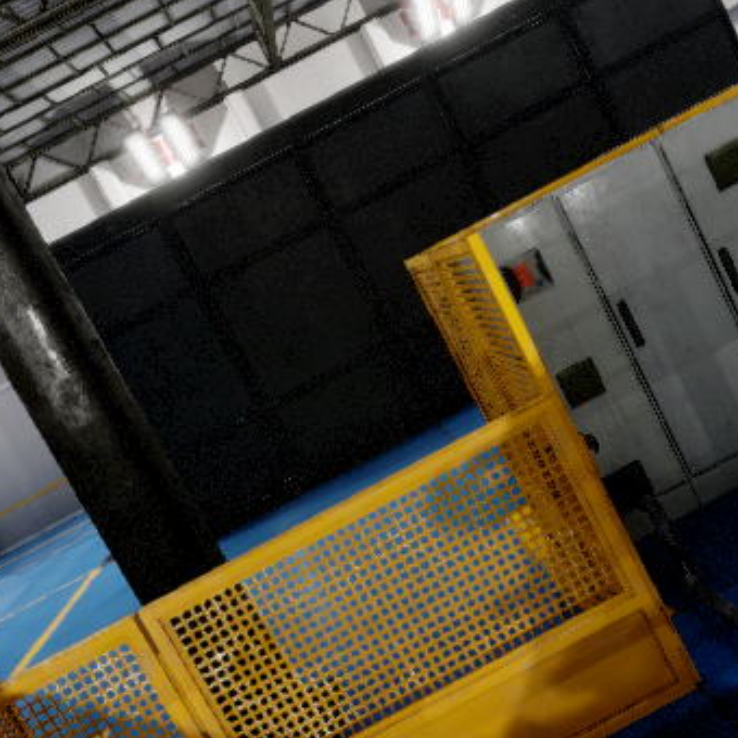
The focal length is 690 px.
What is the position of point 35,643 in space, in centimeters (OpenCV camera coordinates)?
(-442, 362, 915)

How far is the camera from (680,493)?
4.48m

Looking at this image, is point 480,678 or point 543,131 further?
point 543,131

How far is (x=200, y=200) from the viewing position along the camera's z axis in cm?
912

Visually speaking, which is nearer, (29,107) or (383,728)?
(383,728)

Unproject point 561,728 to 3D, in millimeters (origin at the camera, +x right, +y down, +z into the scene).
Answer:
(854, 1603, 3164)

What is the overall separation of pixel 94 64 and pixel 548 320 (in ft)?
48.2

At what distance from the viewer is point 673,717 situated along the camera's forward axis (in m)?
3.08

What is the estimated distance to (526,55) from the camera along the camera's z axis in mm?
9273

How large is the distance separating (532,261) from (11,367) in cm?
303

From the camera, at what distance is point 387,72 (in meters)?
9.09

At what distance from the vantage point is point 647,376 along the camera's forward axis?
14.3ft

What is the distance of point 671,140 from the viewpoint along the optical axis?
4.21m

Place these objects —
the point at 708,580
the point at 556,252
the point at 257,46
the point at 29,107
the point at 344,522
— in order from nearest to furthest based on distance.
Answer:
1. the point at 344,522
2. the point at 708,580
3. the point at 556,252
4. the point at 29,107
5. the point at 257,46

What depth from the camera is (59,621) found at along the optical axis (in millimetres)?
9579

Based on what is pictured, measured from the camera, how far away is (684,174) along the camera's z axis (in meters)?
4.24

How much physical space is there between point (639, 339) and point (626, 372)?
0.22m

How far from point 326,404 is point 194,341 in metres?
1.99

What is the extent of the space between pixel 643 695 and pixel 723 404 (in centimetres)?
201

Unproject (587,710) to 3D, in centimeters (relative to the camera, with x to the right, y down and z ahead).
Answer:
(97, 153, 317)

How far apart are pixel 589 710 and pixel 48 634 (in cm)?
828

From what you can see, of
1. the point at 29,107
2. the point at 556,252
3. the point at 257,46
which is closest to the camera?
the point at 556,252

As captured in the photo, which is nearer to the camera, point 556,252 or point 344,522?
point 344,522
